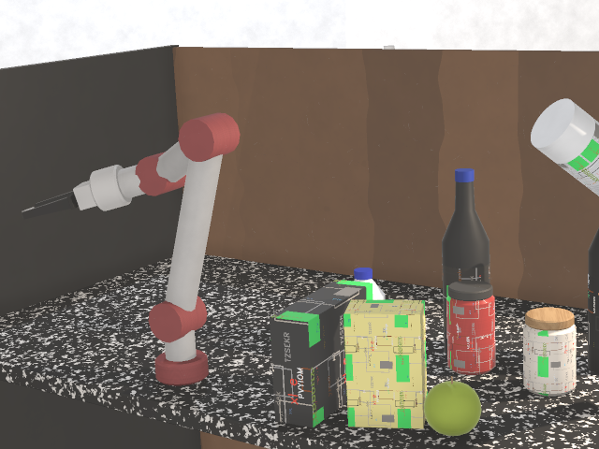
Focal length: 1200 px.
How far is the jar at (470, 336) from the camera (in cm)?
183.8
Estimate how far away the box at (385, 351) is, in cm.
166.3
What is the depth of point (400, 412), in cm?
166.1
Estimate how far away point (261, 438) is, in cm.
169.7
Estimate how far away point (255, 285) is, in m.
2.41
